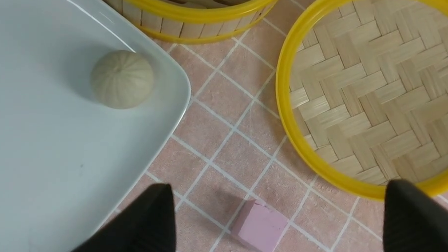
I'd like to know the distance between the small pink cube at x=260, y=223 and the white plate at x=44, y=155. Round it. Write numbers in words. nineteen centimetres
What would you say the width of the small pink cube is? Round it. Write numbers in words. four centimetres
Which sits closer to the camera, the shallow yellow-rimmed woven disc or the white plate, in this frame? the white plate
